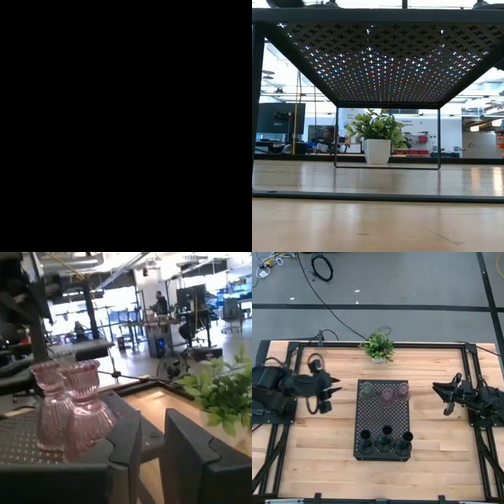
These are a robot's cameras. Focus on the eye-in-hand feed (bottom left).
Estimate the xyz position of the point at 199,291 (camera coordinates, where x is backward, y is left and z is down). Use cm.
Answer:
(-441.1, -144.8, -170.7)

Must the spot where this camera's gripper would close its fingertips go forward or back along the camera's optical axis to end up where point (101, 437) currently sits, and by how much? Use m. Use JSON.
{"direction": "forward", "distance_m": 0.092}

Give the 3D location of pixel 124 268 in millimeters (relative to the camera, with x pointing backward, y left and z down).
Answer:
(-4941, 33, -2394)

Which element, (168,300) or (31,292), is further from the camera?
(168,300)

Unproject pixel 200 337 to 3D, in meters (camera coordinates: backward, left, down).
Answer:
(-4.750, -1.588, -0.855)

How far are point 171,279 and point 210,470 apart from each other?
5.49 metres

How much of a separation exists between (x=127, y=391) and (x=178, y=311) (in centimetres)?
423.7

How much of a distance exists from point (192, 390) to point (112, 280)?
512.0 cm

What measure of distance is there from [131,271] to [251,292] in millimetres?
2582

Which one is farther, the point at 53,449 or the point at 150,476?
the point at 150,476

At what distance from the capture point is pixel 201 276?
4.87 metres

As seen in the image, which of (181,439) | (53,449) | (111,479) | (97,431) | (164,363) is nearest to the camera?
(111,479)

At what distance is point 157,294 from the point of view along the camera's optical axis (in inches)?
197.19

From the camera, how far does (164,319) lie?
4809mm

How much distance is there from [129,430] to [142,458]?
0.15 metres

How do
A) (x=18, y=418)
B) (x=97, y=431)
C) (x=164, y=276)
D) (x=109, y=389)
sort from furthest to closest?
(x=164, y=276) → (x=109, y=389) → (x=18, y=418) → (x=97, y=431)

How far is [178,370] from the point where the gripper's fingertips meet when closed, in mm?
2803

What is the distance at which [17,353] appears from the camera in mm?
3473

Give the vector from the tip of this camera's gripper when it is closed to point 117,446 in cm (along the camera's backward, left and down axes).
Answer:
(4.2, 1.7, 0.1)

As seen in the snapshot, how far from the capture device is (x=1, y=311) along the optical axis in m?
0.40

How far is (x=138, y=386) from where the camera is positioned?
79.9 centimetres

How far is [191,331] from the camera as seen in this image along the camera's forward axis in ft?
15.15

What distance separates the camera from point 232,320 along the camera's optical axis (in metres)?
4.83

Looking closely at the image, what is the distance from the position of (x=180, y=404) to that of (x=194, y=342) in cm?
434.9

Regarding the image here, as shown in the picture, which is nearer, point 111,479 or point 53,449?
point 111,479

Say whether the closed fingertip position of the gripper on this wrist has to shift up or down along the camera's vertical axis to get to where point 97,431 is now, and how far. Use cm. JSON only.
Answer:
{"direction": "down", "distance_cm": 2.8}

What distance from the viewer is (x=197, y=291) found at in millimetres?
4409
